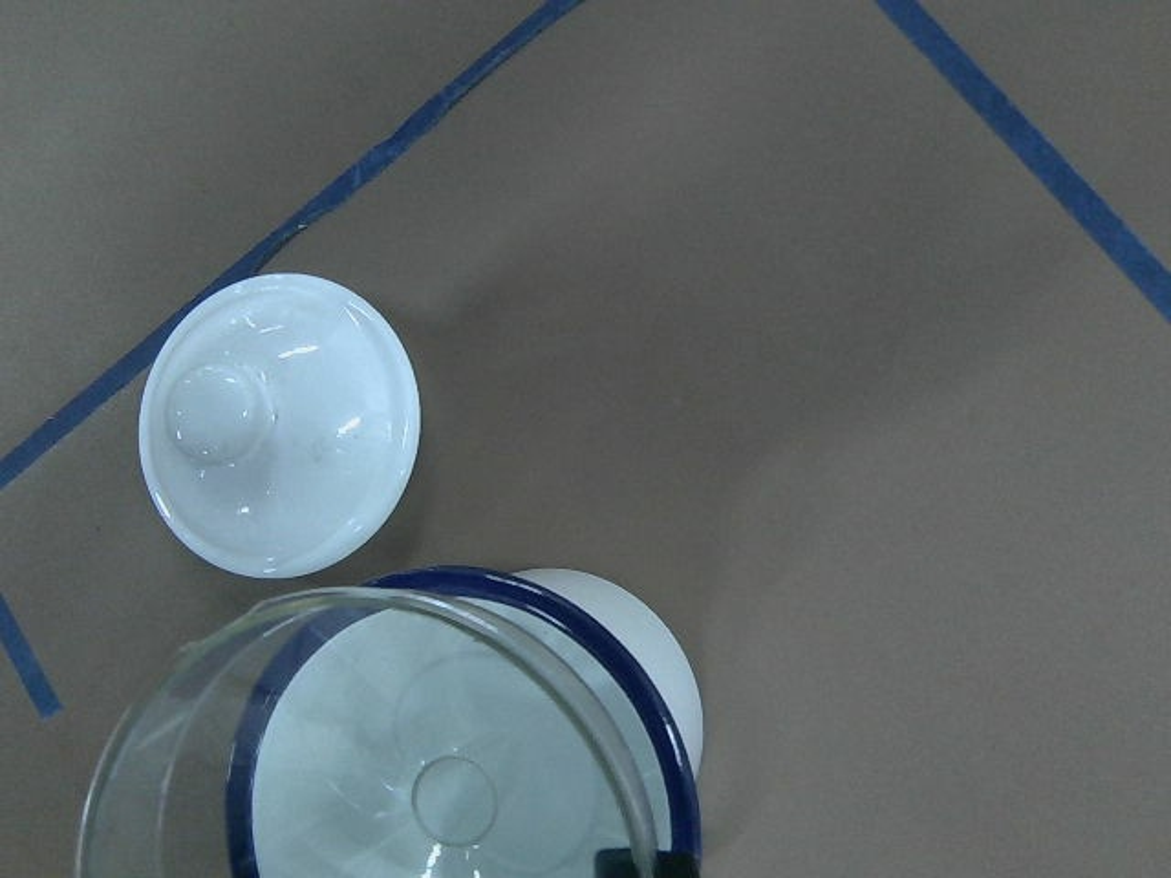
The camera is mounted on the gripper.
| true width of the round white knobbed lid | 0.102 meters. |
